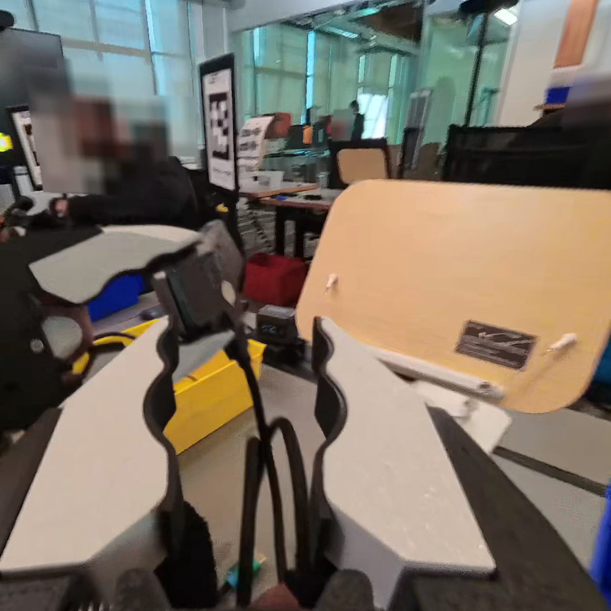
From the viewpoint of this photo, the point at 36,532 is 56mm away.
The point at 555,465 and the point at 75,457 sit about 611mm from each other.
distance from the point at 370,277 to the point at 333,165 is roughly 2774mm
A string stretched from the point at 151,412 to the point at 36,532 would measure 34mm.
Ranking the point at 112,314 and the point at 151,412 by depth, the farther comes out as the point at 112,314.
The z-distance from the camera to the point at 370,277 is 571mm.
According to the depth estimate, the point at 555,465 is 540mm from the camera.
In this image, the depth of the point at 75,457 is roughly 71mm.
